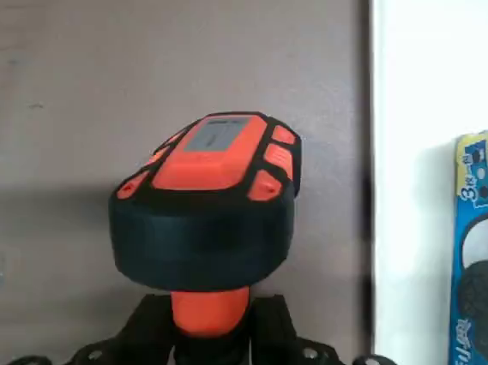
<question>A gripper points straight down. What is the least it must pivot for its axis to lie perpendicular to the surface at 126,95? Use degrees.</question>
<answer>0°.</answer>
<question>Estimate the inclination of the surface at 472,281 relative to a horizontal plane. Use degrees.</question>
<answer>81°.</answer>
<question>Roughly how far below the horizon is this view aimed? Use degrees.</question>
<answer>87°.</answer>
